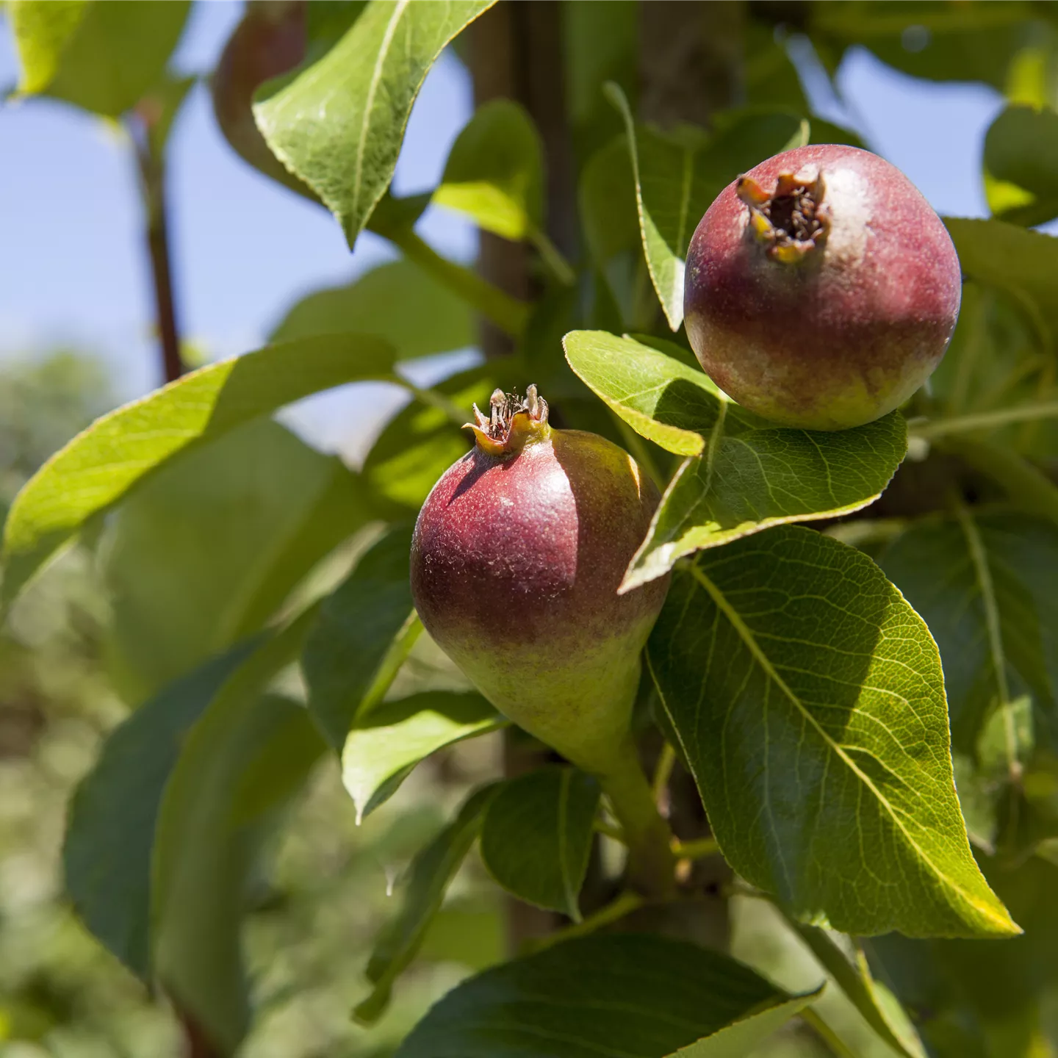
the pear stem at (x=641, y=827) depth (from camera) - 27.2 cm
the red-purple pear at (x=542, y=577) depth (from camera) - 20.7 cm
the green leaf at (x=819, y=736) depth (from camera) - 22.5 cm
